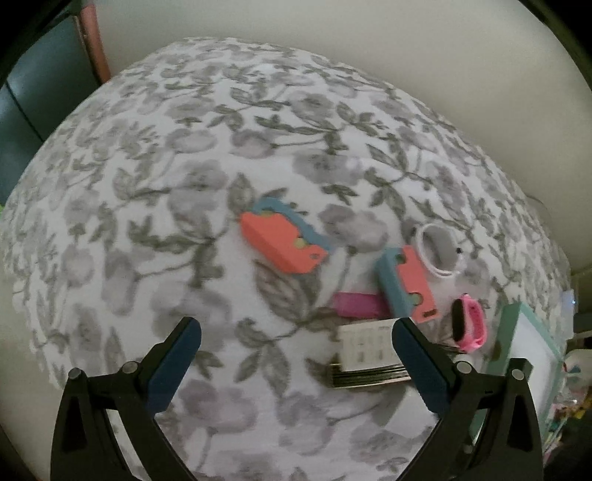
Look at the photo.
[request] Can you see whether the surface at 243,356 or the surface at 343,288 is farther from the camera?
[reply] surface at 343,288
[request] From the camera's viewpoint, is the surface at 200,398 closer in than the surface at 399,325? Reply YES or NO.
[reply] NO.
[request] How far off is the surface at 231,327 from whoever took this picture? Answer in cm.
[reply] 16.4
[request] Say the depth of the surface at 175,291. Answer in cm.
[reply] 16.7
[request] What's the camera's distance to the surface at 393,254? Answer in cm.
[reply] 17.8
